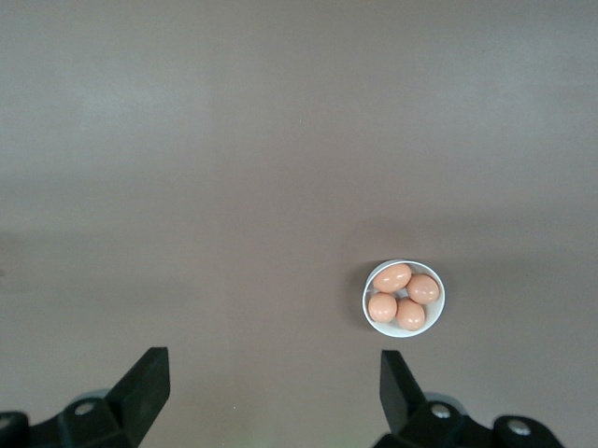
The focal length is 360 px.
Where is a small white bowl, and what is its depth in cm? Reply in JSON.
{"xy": [433, 310], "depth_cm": 52.7}
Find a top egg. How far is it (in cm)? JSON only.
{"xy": [393, 279], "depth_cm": 51.7}
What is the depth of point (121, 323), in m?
0.579
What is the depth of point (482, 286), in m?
0.564
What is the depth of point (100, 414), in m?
0.105
